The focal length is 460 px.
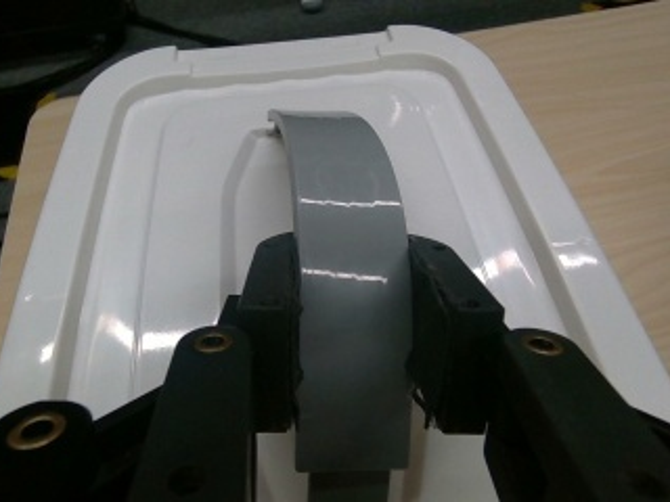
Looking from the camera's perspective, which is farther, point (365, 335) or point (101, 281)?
point (101, 281)

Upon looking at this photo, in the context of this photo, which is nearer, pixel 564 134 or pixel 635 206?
pixel 635 206

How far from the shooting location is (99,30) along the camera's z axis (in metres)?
1.486

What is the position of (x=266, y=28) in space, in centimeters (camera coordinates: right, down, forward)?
(-22.7, -74.0, 149.3)

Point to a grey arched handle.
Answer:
[344, 210]

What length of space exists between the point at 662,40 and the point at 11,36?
69.40 inches

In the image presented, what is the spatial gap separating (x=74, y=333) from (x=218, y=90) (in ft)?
0.598

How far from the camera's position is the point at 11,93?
1.363 meters

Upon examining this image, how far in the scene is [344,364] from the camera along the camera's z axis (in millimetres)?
97

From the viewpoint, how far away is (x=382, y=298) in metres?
0.101

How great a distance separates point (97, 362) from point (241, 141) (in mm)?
153

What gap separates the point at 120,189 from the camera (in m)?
0.263

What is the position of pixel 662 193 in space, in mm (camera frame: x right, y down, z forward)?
(205, -36, 293)

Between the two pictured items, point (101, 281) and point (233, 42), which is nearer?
point (101, 281)

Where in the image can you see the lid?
(141,241)

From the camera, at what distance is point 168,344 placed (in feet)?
0.714

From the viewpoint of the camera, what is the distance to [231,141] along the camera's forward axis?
283mm

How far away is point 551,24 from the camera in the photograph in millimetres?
396

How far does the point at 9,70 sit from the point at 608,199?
185.1 centimetres
